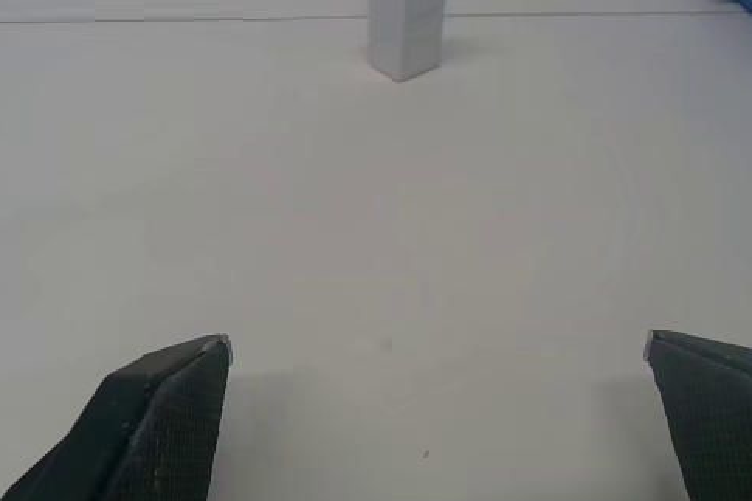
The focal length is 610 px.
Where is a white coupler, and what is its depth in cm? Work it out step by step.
Pixel: (410, 11)
Endpoints: (368, 13), (445, 13)
Size in the image = 445 - 368 = 77 px
True size ≈ 2.4 cm
Depth = focal length × true size / size in the image = 610 × 2.4 / 77 = 19.0 cm
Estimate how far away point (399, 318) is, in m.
0.12
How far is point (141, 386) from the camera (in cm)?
7.3
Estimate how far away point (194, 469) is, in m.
0.08
